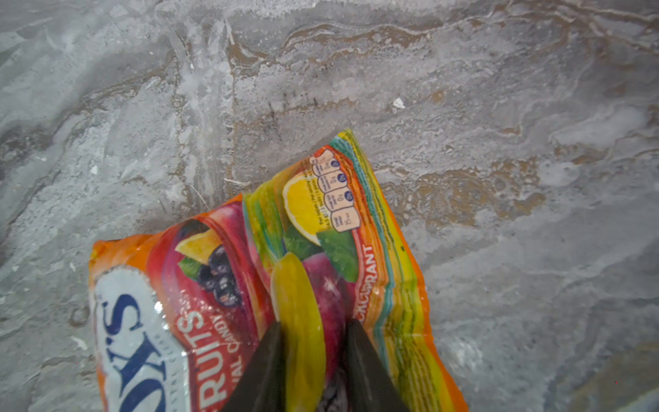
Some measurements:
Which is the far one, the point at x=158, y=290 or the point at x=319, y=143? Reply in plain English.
I'd go with the point at x=319, y=143.

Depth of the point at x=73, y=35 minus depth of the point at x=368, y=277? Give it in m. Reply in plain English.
Around 0.089 m deeper.

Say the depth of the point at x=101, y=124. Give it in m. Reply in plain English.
Looks like 0.161 m.

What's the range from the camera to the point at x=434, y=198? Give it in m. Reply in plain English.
Around 0.116 m.

